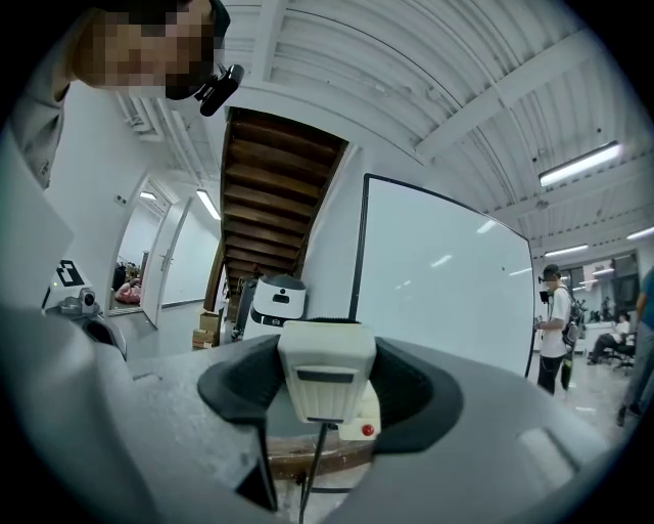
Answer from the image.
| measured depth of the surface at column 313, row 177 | 1.72 metres |
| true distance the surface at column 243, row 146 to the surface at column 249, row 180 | 0.41 metres |
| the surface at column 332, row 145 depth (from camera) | 1.45 metres |
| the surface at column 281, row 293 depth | 1.46 metres |
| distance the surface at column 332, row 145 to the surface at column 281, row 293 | 1.65 metres |
